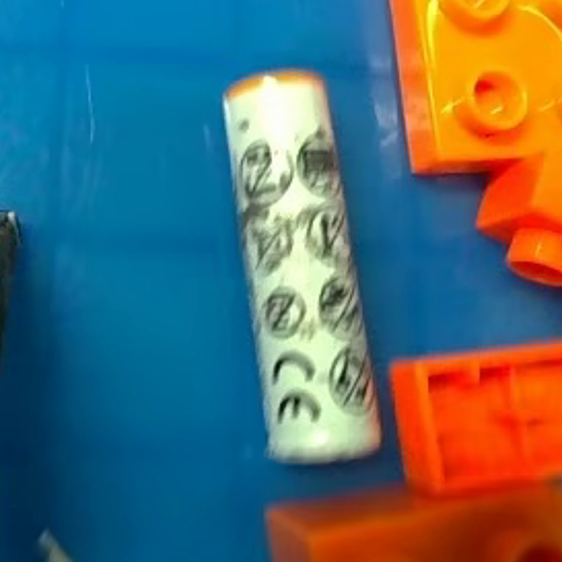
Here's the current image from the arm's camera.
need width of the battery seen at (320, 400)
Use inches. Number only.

0.5

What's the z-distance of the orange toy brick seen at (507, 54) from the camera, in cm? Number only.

11.3

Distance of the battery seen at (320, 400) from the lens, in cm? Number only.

9.9

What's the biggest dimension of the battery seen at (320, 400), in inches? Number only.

1.9

